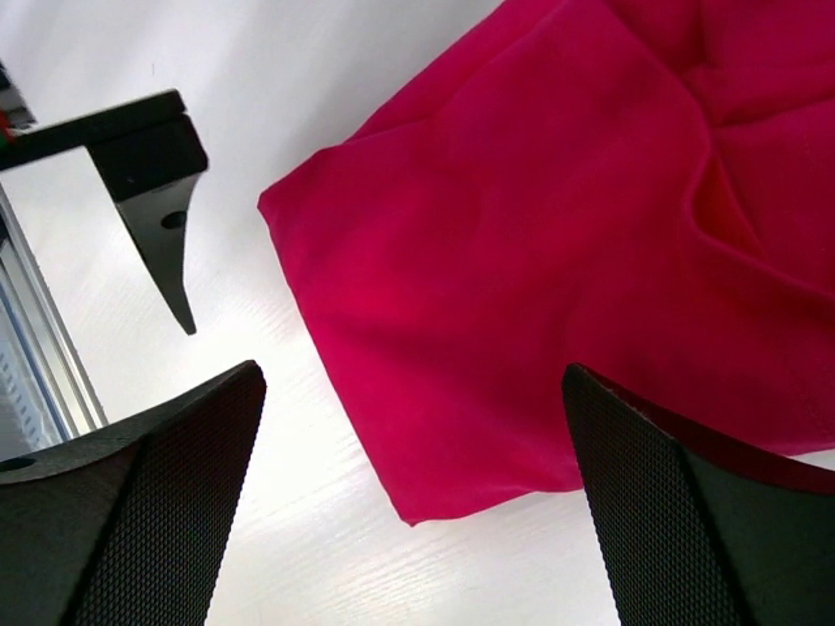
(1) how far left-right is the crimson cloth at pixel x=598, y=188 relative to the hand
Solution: 6.1 cm right
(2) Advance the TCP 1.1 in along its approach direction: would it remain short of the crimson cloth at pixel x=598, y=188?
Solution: Yes
